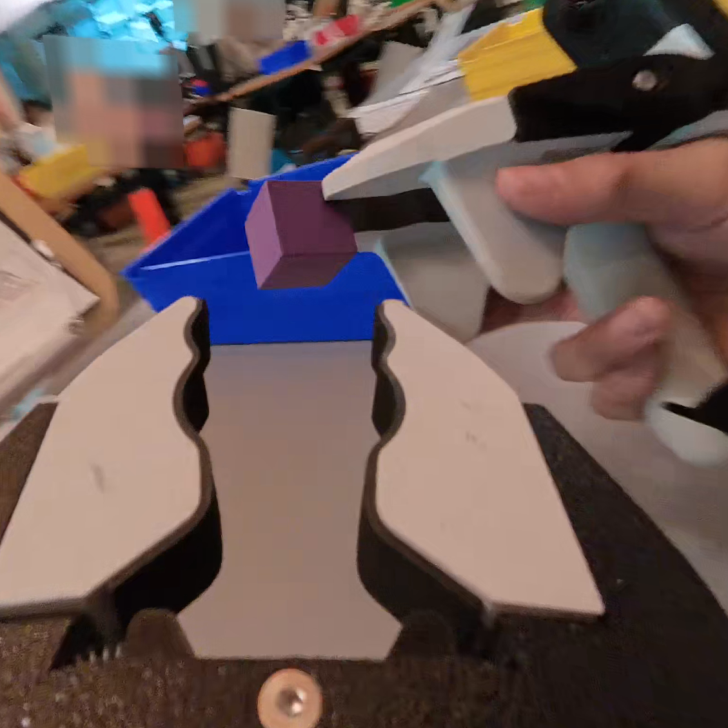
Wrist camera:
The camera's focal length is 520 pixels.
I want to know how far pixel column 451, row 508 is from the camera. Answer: 0.076 m from the camera.
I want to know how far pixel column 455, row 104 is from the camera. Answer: 0.966 m from the camera.
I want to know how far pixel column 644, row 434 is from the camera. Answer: 0.292 m from the camera.
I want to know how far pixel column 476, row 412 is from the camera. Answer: 0.093 m from the camera.
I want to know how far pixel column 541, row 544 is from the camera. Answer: 0.073 m from the camera.
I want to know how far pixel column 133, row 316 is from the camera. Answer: 0.680 m from the camera.
